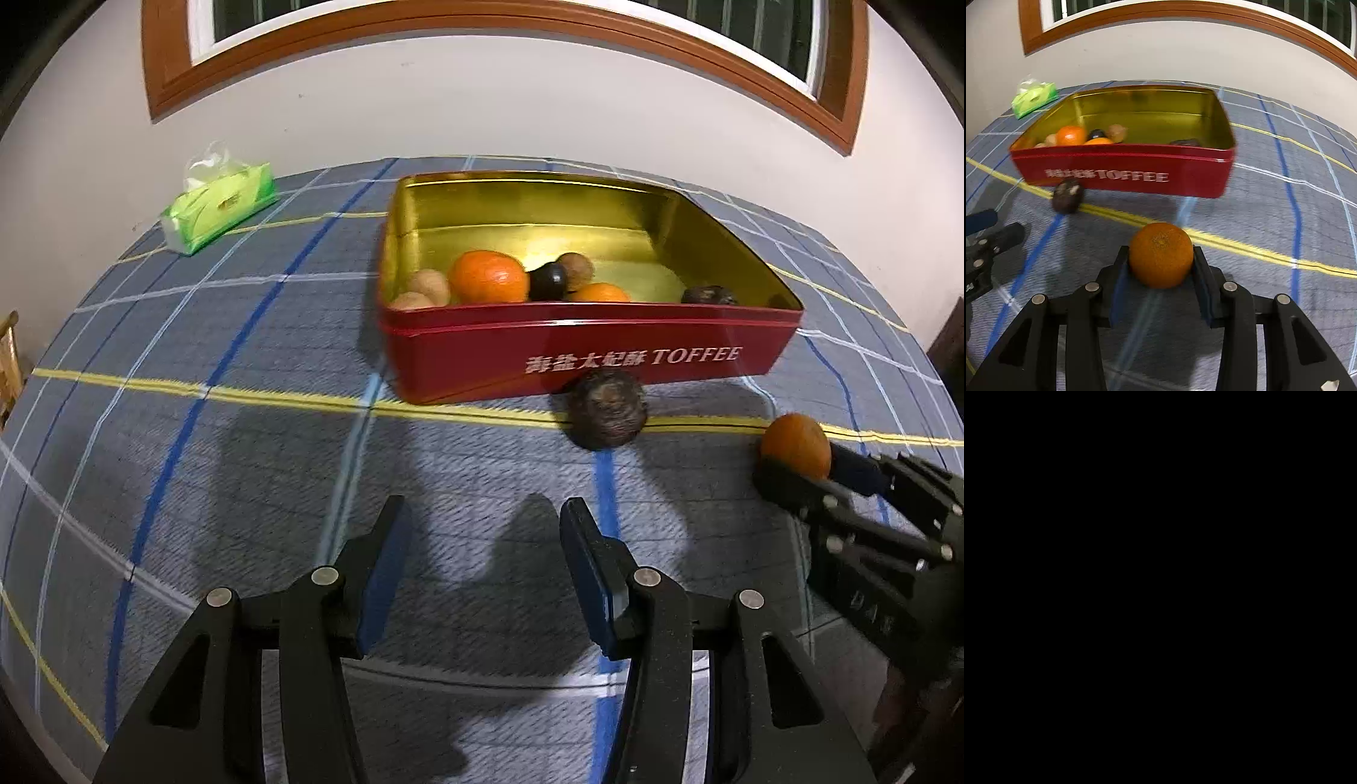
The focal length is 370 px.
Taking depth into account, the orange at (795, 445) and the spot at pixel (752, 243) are 0.35 meters apart.
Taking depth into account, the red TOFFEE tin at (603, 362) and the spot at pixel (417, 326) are 0.08 meters apart.
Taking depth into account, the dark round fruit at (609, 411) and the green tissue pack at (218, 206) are 0.43 meters apart.
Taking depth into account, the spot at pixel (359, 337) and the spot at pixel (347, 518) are 0.10 meters apart.
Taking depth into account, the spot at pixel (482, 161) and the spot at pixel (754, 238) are 0.37 meters apart.
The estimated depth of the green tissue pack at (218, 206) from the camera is 0.28 meters.
